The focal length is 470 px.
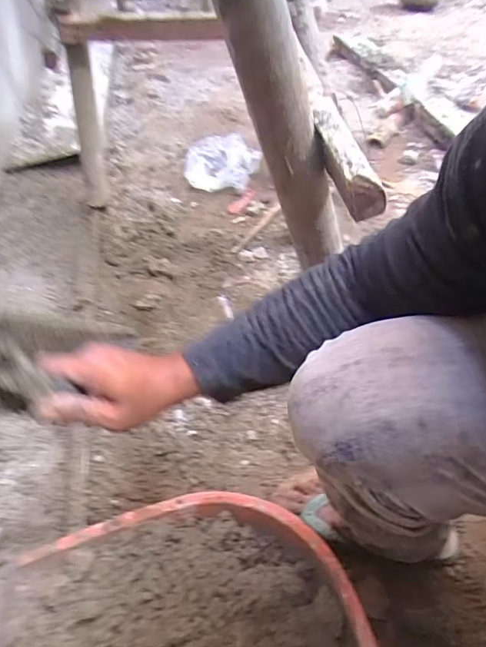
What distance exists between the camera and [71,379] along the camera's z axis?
0.396 meters

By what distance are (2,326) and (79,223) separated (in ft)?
3.019

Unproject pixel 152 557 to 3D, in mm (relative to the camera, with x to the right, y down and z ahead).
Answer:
(-114, 292, 599)

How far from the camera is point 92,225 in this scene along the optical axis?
3.949 ft

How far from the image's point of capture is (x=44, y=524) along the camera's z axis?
2.325 ft

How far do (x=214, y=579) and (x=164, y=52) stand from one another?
231.3 cm

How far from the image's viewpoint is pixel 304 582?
1.967ft

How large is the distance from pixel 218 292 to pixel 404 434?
0.758m

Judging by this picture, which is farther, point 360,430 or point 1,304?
point 1,304

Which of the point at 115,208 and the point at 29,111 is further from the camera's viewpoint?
the point at 29,111

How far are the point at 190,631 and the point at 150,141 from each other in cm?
145.6

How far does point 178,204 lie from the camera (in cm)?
131.5

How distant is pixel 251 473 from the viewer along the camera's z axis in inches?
31.14

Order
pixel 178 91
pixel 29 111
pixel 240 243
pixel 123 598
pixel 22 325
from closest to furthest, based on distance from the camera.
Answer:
1. pixel 22 325
2. pixel 123 598
3. pixel 240 243
4. pixel 29 111
5. pixel 178 91

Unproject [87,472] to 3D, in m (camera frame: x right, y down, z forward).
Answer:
(-0.254, 0.242, 0.761)

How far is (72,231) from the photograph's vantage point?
118.2cm

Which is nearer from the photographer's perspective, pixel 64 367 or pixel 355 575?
pixel 64 367

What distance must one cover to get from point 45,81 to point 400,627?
6.490 ft

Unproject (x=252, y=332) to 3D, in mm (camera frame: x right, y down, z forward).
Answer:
(9, 8, 451)

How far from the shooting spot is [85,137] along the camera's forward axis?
1286 mm

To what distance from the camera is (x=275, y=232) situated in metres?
1.179

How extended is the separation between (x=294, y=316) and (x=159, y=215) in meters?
0.908

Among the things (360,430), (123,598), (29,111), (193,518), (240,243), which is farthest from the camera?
(29,111)
